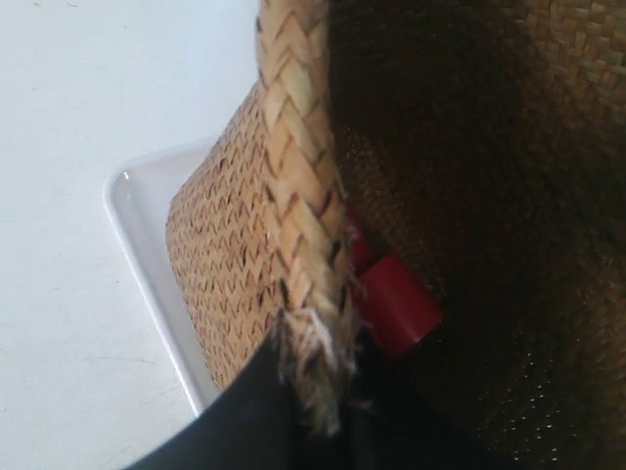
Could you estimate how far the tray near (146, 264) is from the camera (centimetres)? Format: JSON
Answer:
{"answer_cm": 33.8}
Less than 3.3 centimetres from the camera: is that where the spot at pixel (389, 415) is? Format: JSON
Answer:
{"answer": false}
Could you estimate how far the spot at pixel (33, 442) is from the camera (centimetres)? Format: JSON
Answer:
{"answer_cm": 28.8}
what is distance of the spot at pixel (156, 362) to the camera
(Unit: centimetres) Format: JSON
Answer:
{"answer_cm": 32.9}
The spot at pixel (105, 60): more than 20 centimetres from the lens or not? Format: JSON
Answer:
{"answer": true}
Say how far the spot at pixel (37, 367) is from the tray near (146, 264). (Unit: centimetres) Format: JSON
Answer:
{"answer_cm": 8.9}
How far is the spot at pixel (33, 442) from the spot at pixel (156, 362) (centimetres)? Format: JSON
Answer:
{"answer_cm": 8.0}
